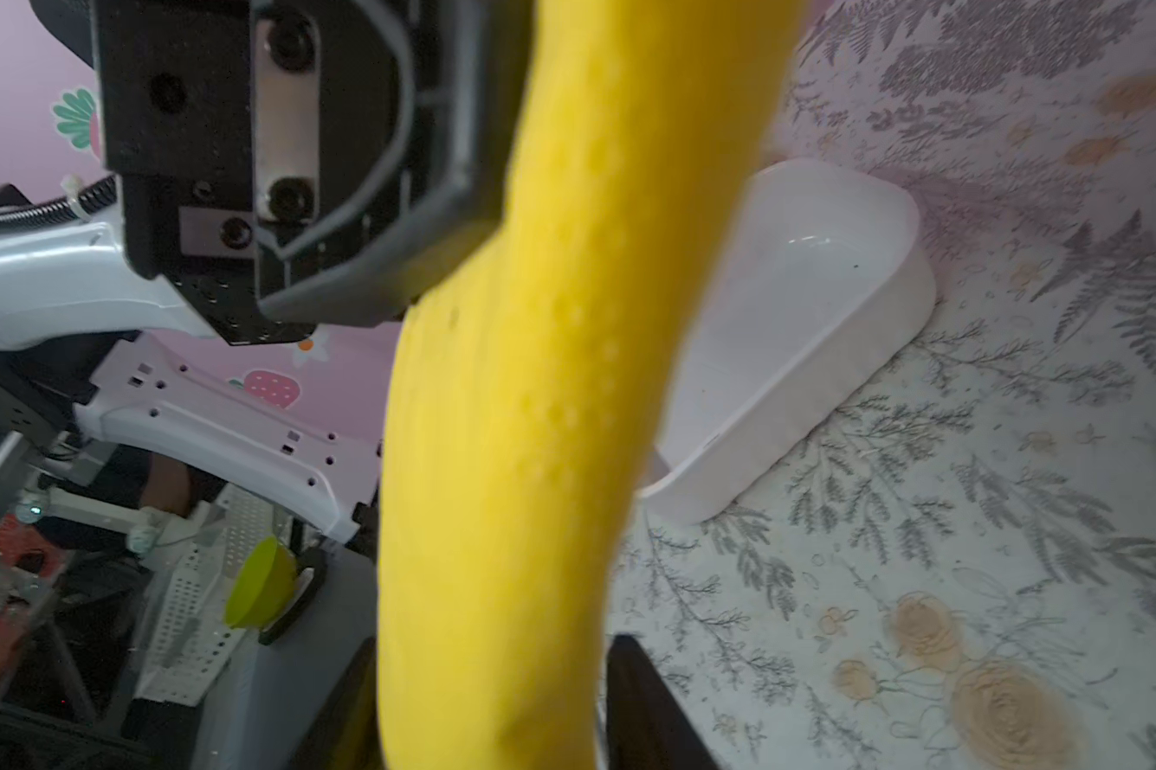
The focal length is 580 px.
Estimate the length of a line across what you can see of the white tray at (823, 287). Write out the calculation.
Real size ≈ 19.6 cm
Edge pixels: (741, 491), (869, 176)
Size in pixels = √((869 − 741)² + (491 − 176)²) = 340 px
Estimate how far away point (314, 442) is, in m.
0.415
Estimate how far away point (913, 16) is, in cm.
50.2
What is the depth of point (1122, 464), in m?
0.249
